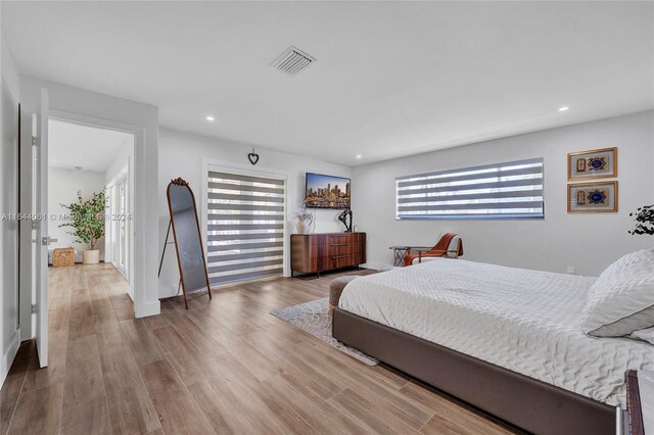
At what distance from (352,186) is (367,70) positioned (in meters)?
4.29

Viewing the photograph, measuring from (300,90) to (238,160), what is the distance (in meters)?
2.31

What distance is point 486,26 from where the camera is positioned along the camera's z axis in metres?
1.83

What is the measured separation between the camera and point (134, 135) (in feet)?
9.93

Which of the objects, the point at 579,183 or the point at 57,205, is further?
the point at 57,205

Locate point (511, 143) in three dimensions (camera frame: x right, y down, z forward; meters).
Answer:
(2.88, -1.16, 4.21)

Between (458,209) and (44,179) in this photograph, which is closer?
(44,179)

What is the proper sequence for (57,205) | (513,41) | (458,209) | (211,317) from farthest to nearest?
(57,205) → (458,209) → (211,317) → (513,41)

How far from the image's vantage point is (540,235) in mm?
3951

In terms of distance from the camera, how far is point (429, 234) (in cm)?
516

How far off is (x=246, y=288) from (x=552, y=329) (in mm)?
3941

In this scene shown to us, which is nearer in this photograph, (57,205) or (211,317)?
(211,317)

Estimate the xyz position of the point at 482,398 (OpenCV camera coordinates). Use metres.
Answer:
(0.90, 1.05, 1.55)

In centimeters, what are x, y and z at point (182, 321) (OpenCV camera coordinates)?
(-159, 114, 296)

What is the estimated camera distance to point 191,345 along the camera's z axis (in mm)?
2404

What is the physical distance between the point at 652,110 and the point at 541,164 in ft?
3.78

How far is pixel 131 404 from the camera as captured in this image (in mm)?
1646

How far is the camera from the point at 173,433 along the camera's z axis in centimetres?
142

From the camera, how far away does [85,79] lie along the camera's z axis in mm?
2516

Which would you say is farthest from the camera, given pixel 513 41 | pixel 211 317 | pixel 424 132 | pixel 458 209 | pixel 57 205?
pixel 57 205

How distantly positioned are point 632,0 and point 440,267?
7.63 feet

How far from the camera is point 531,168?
13.3 feet

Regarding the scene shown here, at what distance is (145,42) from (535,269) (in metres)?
5.27
